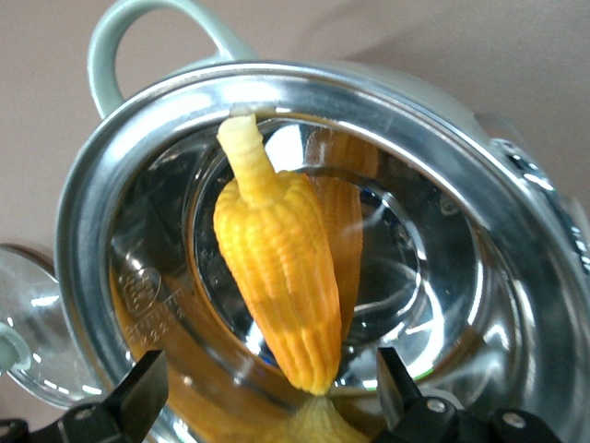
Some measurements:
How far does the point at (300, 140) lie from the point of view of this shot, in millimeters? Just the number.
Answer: 202
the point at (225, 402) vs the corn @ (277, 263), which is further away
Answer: point at (225, 402)
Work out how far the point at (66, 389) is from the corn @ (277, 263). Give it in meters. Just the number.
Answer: 0.433
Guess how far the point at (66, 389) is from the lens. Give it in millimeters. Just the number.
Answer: 433
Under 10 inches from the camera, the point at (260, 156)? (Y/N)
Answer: Y.
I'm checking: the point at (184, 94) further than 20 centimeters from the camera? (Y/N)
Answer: N.
